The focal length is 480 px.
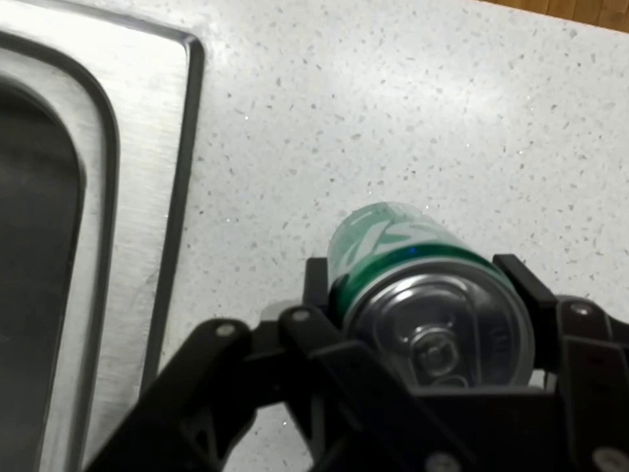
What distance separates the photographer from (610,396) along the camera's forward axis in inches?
3.19

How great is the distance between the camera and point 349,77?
0.224 meters

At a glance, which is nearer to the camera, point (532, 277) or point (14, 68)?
point (532, 277)

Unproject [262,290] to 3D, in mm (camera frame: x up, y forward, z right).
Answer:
(-26, 235, -26)

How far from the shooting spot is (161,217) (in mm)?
229

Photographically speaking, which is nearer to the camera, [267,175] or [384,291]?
[384,291]

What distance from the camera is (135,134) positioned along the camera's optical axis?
0.738ft

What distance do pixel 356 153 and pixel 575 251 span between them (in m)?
0.117

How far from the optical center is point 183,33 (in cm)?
22.2

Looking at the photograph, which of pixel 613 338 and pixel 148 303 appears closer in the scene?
pixel 613 338

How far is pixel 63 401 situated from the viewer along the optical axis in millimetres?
241

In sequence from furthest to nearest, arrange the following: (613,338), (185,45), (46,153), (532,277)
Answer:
(46,153) > (185,45) > (532,277) > (613,338)

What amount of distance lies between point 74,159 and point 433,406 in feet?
0.699

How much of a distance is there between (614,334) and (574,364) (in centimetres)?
3.9

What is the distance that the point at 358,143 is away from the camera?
227 mm

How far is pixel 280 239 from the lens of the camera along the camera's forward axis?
0.233 meters

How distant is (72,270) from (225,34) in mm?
138

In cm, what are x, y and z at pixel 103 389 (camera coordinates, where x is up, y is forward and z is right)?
(-7.5, 23.7, -10.3)

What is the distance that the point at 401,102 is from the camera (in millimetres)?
225

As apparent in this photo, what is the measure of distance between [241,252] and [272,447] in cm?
10.0

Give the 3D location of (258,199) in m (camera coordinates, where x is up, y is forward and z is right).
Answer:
(0.018, 0.231, -0.027)

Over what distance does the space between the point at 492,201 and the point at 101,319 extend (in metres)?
0.198

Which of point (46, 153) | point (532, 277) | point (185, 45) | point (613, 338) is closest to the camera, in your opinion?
point (613, 338)
